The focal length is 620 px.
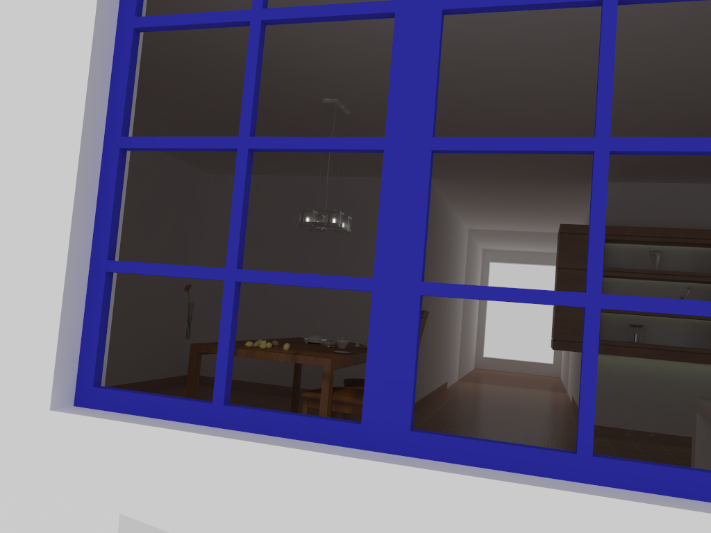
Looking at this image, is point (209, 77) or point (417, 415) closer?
point (209, 77)

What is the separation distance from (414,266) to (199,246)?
620 cm

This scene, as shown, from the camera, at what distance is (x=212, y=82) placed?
4.25 meters

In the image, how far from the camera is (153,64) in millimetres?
3992

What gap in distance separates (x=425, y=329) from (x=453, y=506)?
18.4 feet

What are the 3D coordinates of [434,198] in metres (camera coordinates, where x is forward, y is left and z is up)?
(6.85, -0.88, 0.75)

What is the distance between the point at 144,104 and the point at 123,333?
7.68 ft

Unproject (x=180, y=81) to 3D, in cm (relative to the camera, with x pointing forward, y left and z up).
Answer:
(427, 122, 128)

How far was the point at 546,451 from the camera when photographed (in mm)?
1296

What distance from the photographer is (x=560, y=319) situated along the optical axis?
19.0 feet

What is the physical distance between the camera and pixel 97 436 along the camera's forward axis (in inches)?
59.4

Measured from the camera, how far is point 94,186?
1662 mm

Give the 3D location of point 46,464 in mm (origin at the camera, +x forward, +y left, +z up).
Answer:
(1544, 776, -497)

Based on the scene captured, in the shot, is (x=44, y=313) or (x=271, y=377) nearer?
(x=44, y=313)

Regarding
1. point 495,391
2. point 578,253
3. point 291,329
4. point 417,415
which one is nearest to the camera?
point 578,253

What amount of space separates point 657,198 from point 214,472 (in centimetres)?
575

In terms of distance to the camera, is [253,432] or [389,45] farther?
[389,45]

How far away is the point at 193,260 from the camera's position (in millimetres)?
7165

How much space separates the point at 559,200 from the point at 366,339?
2844 mm

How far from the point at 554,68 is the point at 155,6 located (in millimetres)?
2212

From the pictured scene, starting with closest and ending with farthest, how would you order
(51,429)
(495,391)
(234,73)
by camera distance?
1. (51,429)
2. (234,73)
3. (495,391)

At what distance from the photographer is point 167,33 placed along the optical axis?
3.50 meters

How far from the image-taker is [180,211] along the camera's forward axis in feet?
22.4
